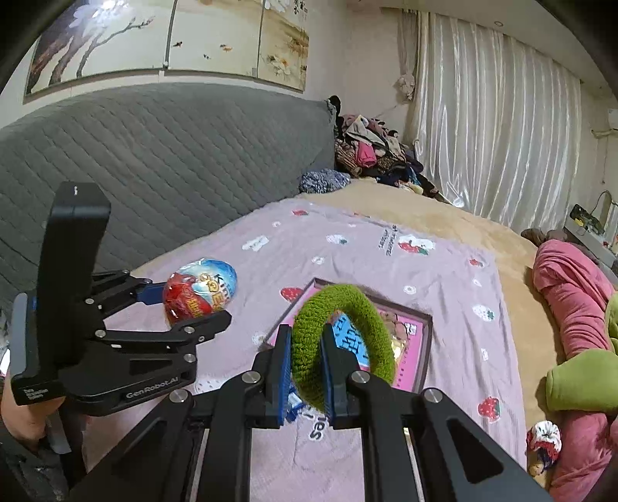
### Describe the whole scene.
This is a bedroom with a bed against a grey quilted panel, pictures on the wall above it and a shiny pale curtain at the far end. A pile of clothes sits in the far corner, and pink and green fabric lies on the right. In front, a black gripper holds a green ring over a flat pink item with a dark border, and a shiny red, white and blue egg-shaped object is near its left side.

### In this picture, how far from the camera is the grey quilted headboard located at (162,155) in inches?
Its depth is about 23in.

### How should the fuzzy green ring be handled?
Grip it gently on one side.

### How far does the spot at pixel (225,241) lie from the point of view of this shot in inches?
Around 29in.

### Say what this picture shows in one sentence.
A black gripper holds a fuzzy green ring above a bed with a pale strawberry-patterned sheet.

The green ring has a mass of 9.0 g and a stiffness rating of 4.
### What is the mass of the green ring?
The green ring has a mass of 9.0 g.

